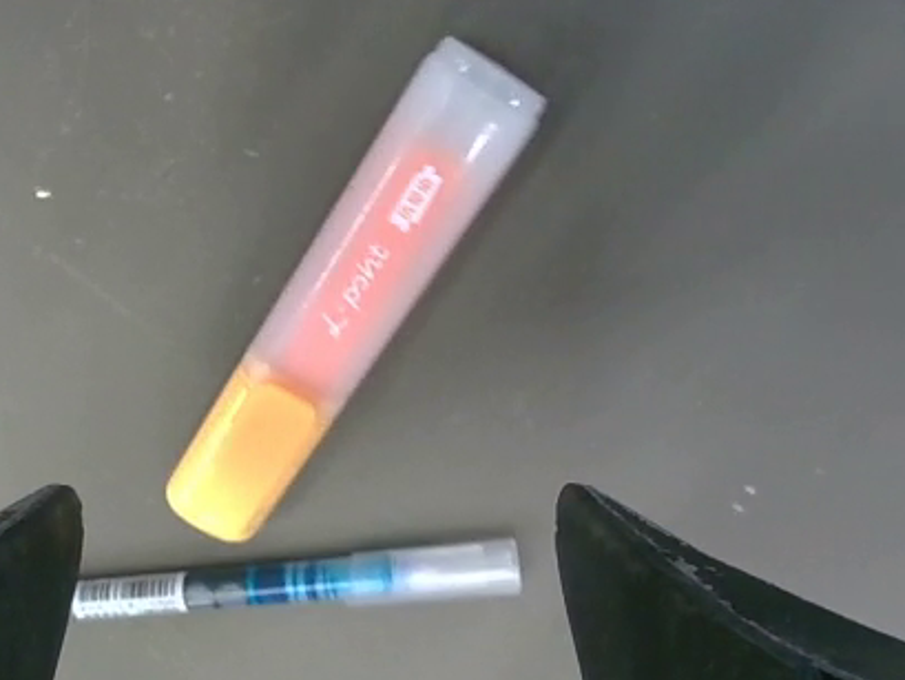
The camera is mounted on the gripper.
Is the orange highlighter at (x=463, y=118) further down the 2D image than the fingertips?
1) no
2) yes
1)
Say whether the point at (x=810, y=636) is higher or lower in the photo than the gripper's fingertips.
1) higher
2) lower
2)
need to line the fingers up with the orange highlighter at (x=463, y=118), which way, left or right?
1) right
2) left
1)
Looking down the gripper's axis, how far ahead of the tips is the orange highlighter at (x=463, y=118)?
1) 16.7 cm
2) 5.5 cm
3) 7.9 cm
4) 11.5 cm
2)
